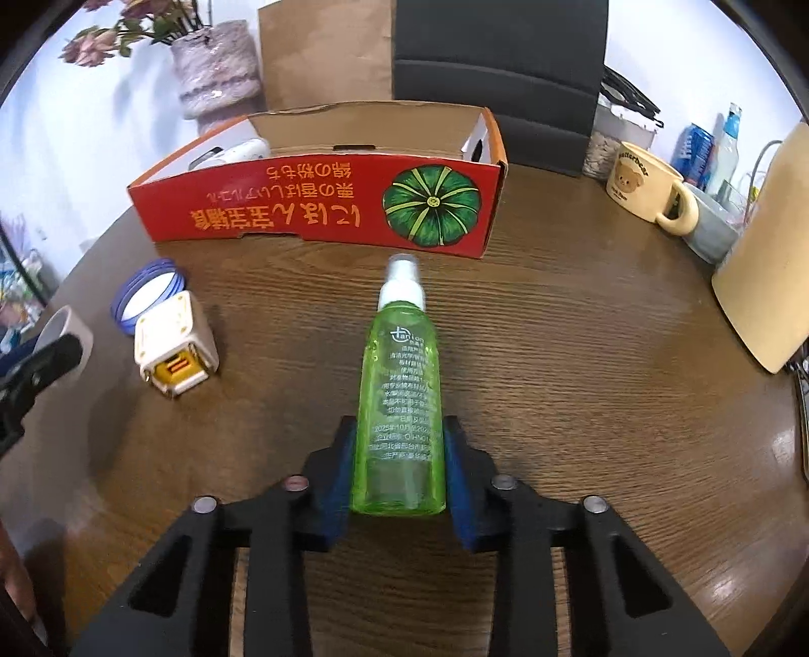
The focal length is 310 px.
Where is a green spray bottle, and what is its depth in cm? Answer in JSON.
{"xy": [400, 436], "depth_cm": 9.7}
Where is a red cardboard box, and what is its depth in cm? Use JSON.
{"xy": [403, 174], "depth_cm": 15.7}
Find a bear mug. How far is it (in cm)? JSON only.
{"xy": [644, 185], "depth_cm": 24.0}
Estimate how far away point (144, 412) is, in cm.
12.9
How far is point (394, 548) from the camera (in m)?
0.100
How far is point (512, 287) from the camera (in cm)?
18.4
